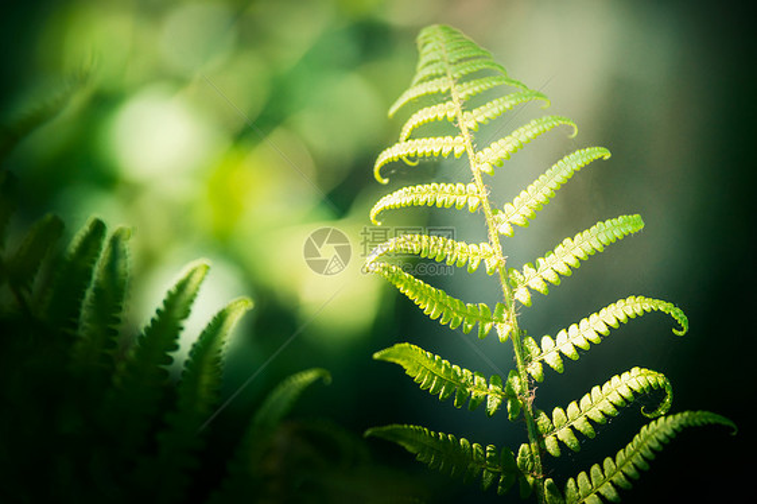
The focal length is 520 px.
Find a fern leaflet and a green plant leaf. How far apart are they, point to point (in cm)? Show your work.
Fern leaflet: pixel (594, 332), depth ~ 25.9 cm
Green plant leaf: pixel (152, 360), depth ~ 22.8 cm
Difference in the image plane ~ 20.7 cm
Depth difference = 25.9 - 22.8 = 3.1 cm
Distance = sqrt(difference in the image plane**2 + depth difference**2) = sqrt(20.7**2 + 3.1**2) = 20.9 cm
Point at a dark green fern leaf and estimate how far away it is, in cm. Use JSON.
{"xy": [104, 313], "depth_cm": 23.1}
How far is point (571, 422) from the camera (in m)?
0.259
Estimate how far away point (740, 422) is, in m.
0.368
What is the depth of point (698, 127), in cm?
38.1
